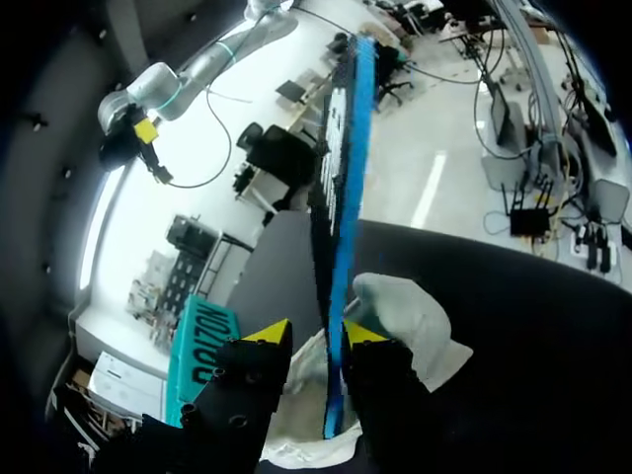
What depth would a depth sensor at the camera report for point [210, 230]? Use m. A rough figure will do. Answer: 2.4
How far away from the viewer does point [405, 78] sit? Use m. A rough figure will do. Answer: 2.1
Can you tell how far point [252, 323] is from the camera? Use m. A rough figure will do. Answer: 0.5
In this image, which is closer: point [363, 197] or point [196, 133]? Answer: point [363, 197]
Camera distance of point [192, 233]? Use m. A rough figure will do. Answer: 2.2
